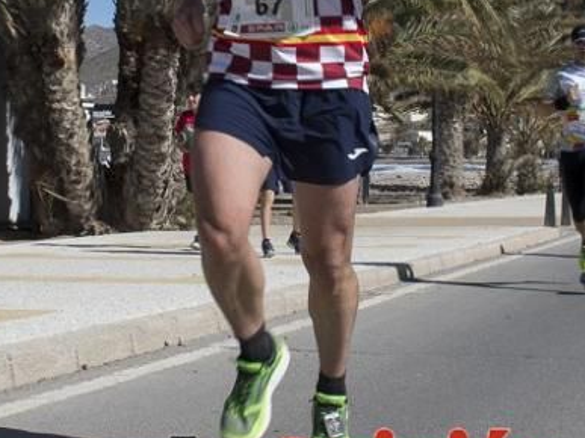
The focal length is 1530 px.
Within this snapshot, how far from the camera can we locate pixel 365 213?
1025 inches

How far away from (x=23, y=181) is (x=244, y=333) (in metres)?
14.1

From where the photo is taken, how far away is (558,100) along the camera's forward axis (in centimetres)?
1142

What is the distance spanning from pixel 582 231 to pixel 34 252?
480 cm

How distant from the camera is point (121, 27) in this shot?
59.3 ft

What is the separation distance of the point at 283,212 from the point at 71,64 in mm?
11684

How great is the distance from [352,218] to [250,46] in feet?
2.06

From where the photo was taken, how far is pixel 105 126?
22.3m

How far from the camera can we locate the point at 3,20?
17.0 m

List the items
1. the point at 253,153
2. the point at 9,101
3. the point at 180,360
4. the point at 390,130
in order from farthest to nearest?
the point at 390,130, the point at 9,101, the point at 180,360, the point at 253,153

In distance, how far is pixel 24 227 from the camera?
18516 millimetres

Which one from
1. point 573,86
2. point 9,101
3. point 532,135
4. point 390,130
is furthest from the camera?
point 390,130

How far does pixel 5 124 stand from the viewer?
707 inches

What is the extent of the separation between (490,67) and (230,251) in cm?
3061

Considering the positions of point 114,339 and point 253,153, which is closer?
point 253,153

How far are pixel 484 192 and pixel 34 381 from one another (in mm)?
35117

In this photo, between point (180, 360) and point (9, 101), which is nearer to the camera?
point (180, 360)

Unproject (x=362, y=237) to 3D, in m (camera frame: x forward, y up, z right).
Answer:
(17.01, -0.20, 0.75)

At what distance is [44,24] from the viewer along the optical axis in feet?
55.8

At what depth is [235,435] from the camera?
475 centimetres

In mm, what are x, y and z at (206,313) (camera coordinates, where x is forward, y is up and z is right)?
(8639, -529, -483)

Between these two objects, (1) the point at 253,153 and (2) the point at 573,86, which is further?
(2) the point at 573,86

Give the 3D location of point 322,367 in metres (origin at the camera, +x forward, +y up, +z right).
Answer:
(4.93, -0.47, 0.09)
